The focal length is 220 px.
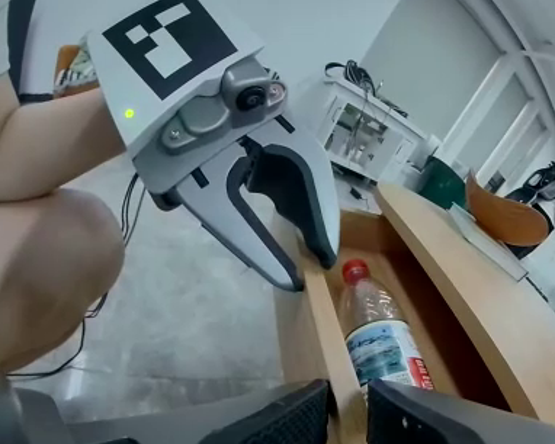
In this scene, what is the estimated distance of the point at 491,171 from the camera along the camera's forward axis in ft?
8.687

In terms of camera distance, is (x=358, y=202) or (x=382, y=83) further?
(x=382, y=83)

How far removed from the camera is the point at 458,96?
2.133 metres

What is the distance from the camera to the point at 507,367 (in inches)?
2.73

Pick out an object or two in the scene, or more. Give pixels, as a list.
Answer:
- bottle (381, 340)

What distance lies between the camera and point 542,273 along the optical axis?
2.253 metres

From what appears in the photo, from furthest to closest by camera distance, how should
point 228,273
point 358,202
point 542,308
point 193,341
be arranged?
point 358,202, point 228,273, point 193,341, point 542,308

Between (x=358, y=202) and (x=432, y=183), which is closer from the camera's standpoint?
(x=358, y=202)

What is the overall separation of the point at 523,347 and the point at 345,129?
7.311ft

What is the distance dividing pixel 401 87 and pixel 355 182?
1.286 m

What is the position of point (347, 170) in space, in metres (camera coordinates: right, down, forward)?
(0.735, -0.583, 2.339)

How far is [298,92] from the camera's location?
211.9cm

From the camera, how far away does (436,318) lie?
22.3 cm

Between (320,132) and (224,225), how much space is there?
186.5 cm

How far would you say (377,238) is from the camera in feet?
1.093

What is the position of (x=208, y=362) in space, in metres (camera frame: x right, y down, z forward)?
(-0.180, 0.311, 0.458)

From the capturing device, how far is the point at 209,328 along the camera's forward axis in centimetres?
53.3

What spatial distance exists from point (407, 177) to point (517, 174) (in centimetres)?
264.3
